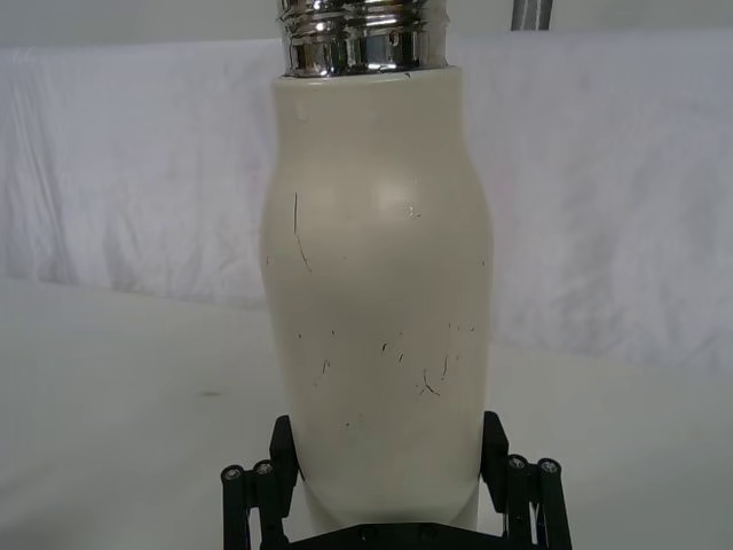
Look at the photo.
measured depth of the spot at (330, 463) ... 14.0 centimeters
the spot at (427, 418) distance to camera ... 13.1 centimeters
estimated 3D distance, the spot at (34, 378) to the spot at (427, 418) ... 48.0 centimeters
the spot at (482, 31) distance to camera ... 60.7 centimeters
